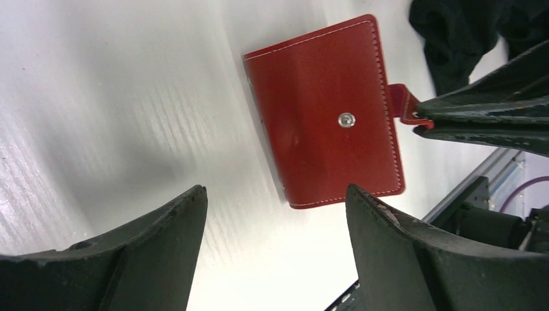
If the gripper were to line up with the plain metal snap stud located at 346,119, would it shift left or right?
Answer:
Right, judging by the image.
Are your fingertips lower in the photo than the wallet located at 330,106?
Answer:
Yes.
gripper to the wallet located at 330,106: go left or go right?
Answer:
Easy: right.
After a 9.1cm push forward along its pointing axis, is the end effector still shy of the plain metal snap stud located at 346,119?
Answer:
no
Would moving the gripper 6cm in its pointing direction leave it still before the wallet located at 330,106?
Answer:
no
